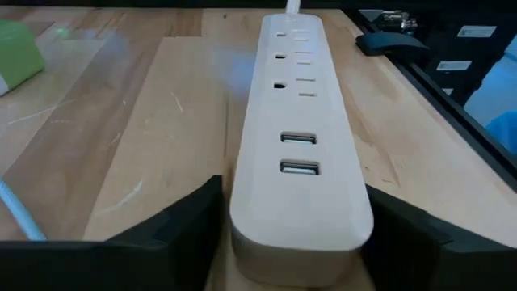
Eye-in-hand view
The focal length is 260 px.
Tool tip up/down in camera frame to the green block at (22, 63): up
fingertip distance (the cream power strip at (300, 210)) (mm): 35
